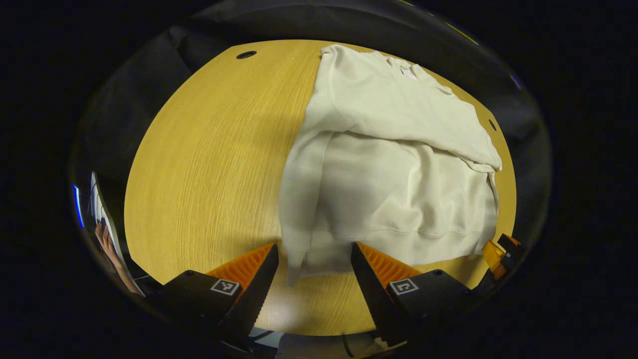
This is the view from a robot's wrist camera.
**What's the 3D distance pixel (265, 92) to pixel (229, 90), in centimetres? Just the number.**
6.4

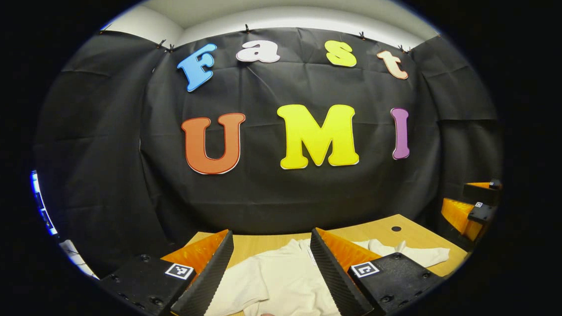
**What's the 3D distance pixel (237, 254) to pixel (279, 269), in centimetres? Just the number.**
18.9

